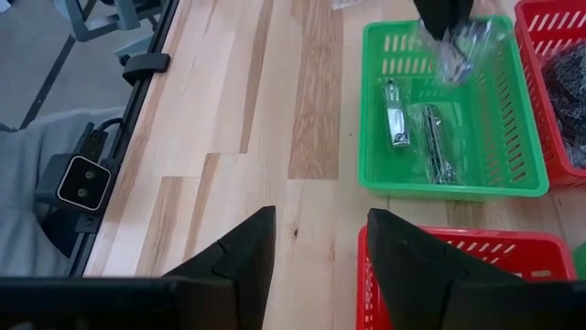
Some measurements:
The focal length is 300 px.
From the hand's current position, the red basket located at (x=529, y=253) is to the right.
The along-axis distance from the fingertips to the red basket located at (x=529, y=253) works out to 5.3 cm.
